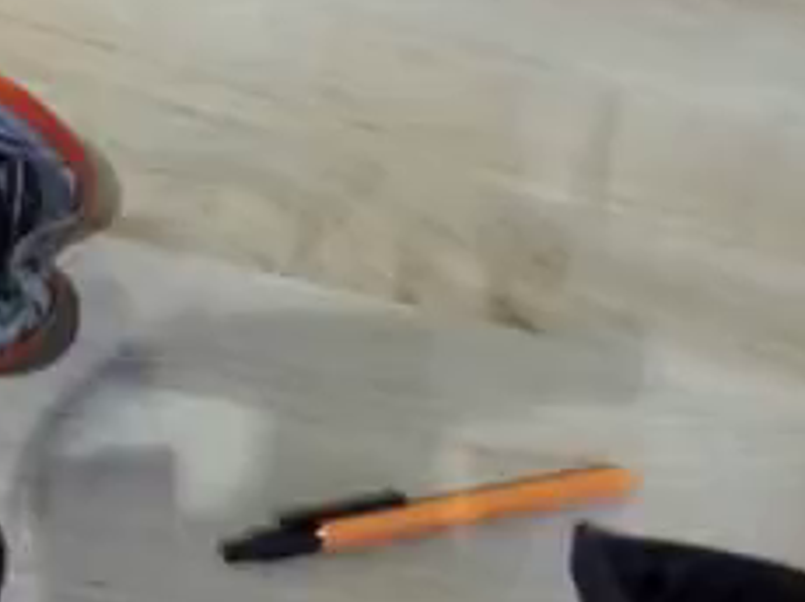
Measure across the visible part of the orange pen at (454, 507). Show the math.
Real size ~ 14.5 cm
Opposite edges: (223, 546), (634, 477)
Size in the image = sqrt((634 - 223)**2 + (546 - 477)**2) = 417 px
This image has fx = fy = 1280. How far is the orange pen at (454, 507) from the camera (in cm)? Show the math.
Distance = focal length * real size / size in the image = 1280 * 14.5 / 417 = 44.5 cm
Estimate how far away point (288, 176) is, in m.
0.434
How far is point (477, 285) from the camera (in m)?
0.442
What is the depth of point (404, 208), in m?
0.439
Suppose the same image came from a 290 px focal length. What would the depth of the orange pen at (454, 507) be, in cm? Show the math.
Distance = focal length * real size / size in the image = 290 * 14.5 / 417 = 10.1 cm
